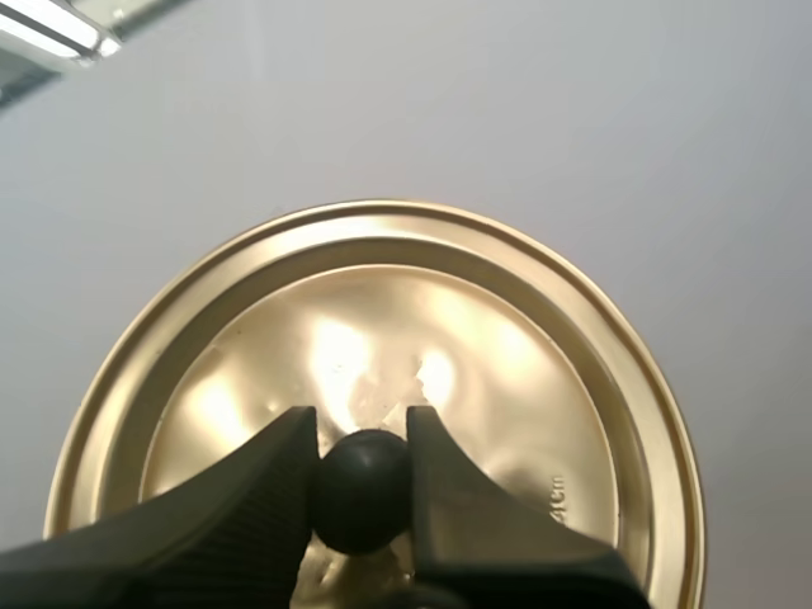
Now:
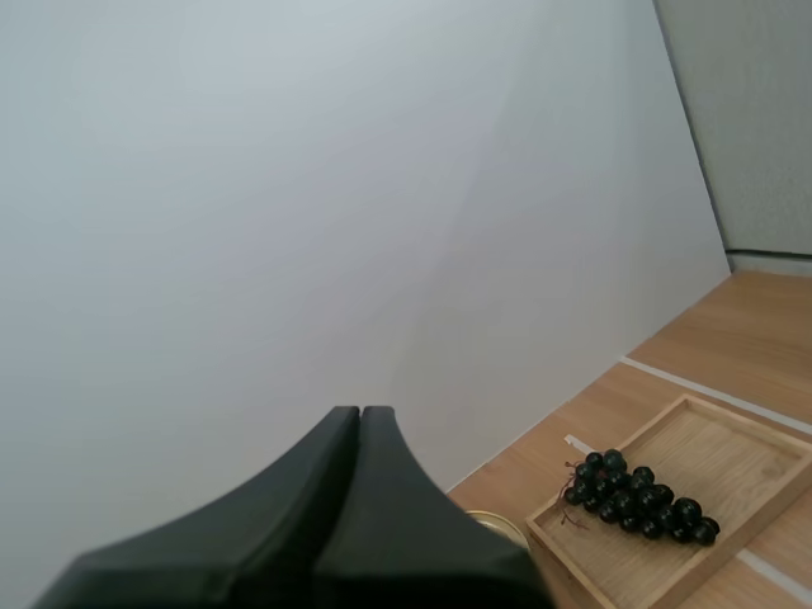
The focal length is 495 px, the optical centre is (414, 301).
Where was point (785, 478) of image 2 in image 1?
out of view
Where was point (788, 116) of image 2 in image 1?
out of view
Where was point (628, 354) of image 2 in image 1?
out of view
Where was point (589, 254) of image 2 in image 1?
out of view
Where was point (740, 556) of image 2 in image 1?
out of view
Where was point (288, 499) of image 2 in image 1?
on the gripper
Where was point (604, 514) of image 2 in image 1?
out of view
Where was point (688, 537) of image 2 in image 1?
out of view
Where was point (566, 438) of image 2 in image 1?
out of view
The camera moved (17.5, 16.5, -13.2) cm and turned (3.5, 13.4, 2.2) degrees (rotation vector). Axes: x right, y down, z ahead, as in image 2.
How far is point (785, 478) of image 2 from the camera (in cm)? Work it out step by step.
Same point in image 1: out of view, so can't triangulate
Depth ~ 46.3 cm
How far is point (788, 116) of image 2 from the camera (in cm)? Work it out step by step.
Same point in image 1: out of view, so can't triangulate
Depth ~ 61.9 cm
